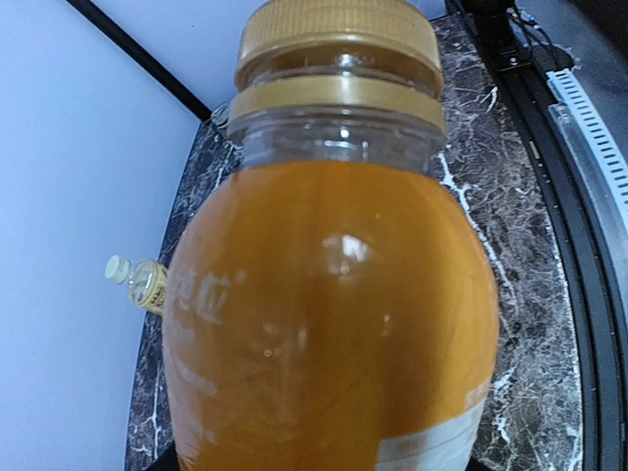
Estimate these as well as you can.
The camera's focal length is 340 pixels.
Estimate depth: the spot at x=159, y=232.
29.1 in
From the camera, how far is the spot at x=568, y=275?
10.8 in
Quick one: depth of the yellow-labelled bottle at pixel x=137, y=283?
14.1 in
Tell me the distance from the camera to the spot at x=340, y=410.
1.8 in
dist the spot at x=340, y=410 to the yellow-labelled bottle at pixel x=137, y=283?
14.6 in
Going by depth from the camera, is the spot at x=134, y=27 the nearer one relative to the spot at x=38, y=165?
nope
